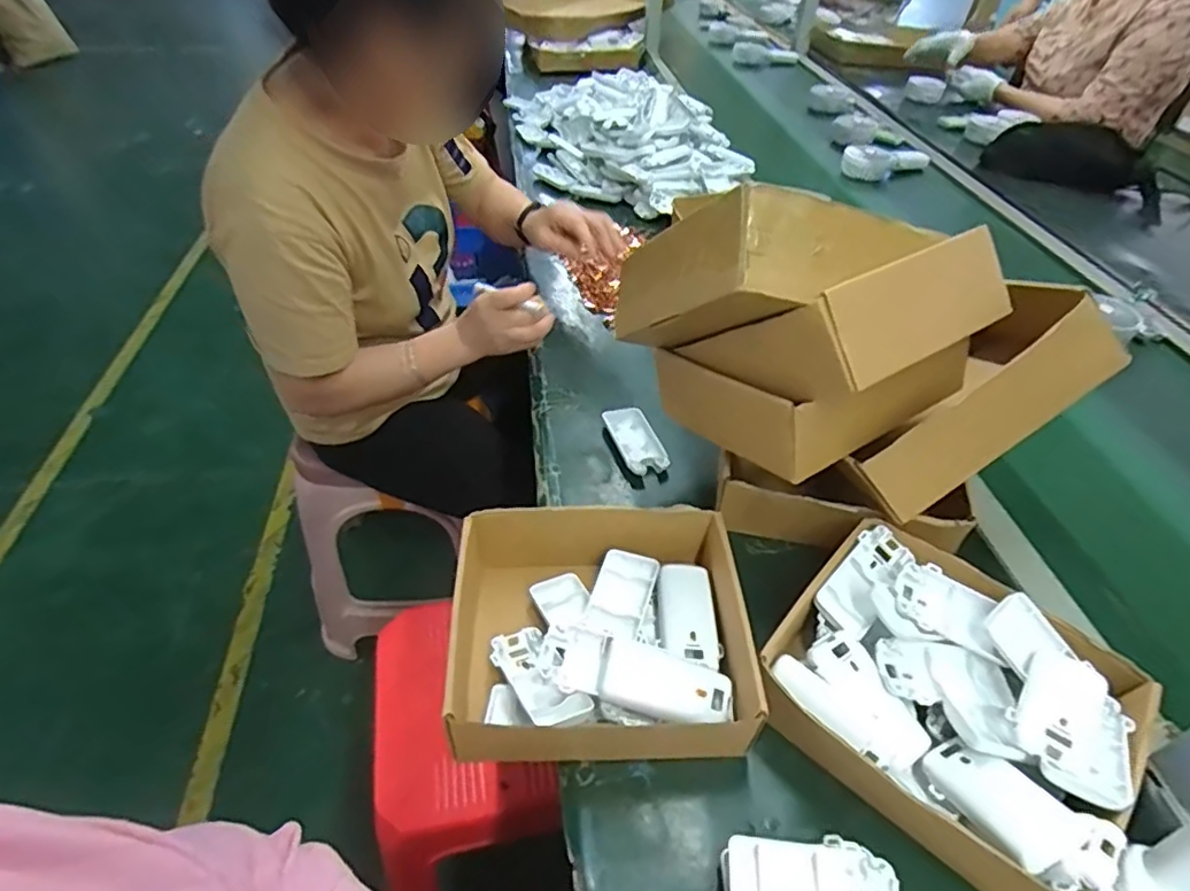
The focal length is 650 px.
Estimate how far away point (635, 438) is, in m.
0.687
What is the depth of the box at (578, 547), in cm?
49.6
